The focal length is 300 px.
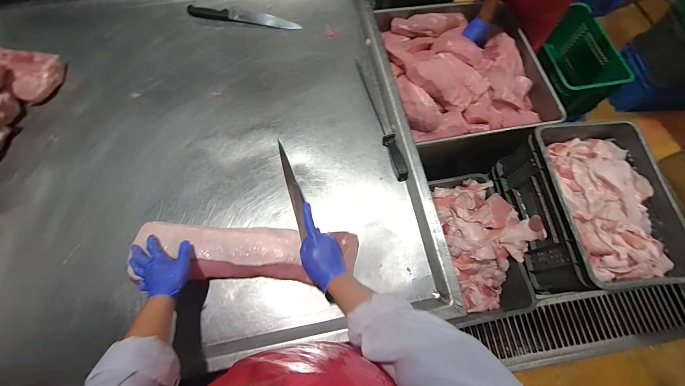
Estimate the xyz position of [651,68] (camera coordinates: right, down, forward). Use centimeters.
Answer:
(175.6, -70.8, 167.8)

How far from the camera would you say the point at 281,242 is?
0.662 metres

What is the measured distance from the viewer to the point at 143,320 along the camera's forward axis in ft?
1.630

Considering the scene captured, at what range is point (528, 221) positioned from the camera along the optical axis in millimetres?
1035

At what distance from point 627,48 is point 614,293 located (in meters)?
1.468

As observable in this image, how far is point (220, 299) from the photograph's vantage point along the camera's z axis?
66.1cm

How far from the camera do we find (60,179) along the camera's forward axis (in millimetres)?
744

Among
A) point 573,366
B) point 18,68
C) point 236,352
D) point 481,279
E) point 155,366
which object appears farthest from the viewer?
point 573,366

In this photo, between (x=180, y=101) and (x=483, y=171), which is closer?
(x=180, y=101)

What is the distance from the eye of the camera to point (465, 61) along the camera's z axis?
1.078 meters

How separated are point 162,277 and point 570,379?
1.756m

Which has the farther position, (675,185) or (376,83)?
(675,185)

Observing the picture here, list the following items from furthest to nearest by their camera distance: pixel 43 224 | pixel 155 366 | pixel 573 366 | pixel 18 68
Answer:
pixel 573 366 → pixel 18 68 → pixel 43 224 → pixel 155 366

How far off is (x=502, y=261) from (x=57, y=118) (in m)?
1.492

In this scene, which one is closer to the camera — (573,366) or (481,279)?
(481,279)

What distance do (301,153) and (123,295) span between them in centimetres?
52.9

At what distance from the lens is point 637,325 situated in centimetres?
148.3

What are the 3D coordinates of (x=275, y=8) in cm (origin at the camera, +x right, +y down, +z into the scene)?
(-22.3, -61.4, 98.4)

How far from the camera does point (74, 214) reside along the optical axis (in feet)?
2.368

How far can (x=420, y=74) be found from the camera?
40.34 inches

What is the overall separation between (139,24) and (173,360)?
0.985 meters

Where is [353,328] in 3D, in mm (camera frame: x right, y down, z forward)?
(18, 232, 508)

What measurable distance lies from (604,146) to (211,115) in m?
1.285
